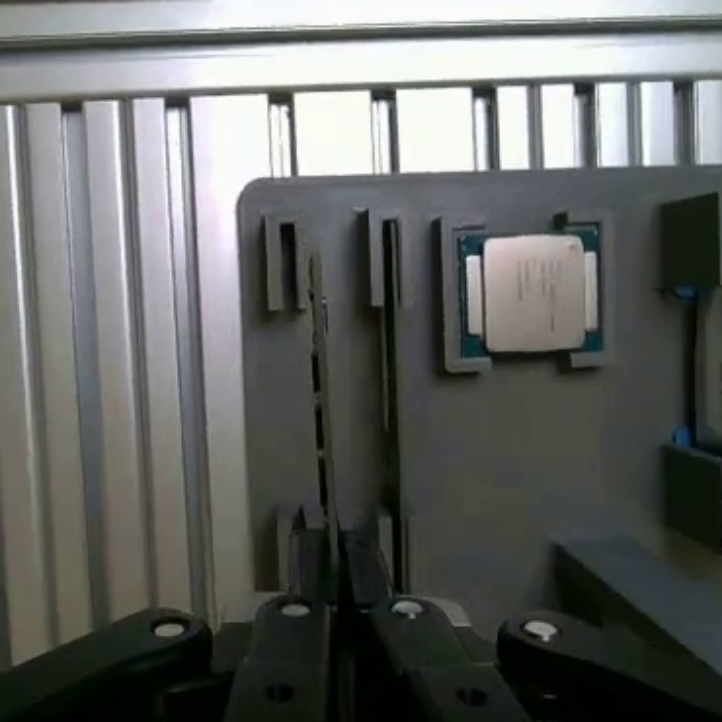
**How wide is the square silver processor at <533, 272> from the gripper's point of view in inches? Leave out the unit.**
1.5

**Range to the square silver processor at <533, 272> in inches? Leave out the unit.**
11.0

